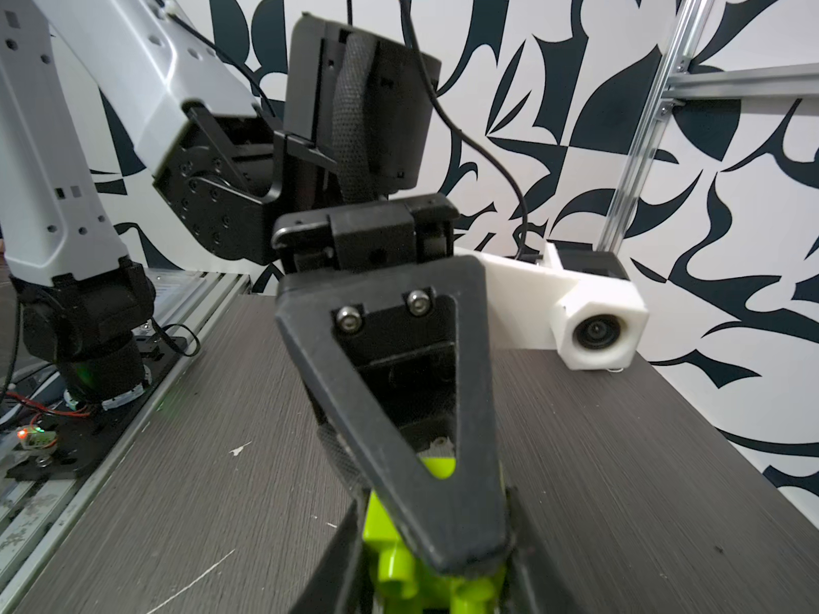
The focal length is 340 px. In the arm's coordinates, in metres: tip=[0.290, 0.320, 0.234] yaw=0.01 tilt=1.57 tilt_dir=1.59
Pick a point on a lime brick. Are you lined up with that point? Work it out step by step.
Lime brick: at (389, 563)
Where the gripper would land if lowered vertically: (446, 506)
Error right in the image ≈ -0.013 m
Error up in the image ≈ -0.023 m
Image right, in the arm's axes = (cos(yaw), sin(yaw)) = (cos(0.01), sin(0.01)) = (1.000, 0.010)
Image up, in the arm's axes = (-sin(yaw), cos(yaw)) = (-0.010, 1.000)
Move = error right × image right + error up × image up = -0.013 × (1.000, 0.010) + (-0.023) × (-0.010, 1.000) = (-0.013, -0.023) m
New position = tip + move = (0.290, 0.320) + (-0.013, -0.023) = (0.277, 0.297) m
Length of the move = √((-0.013)² + (-0.023)²) = 0.026 m
Lined up (within 0.02 m)? 0.026 ≥ 0.02, so no
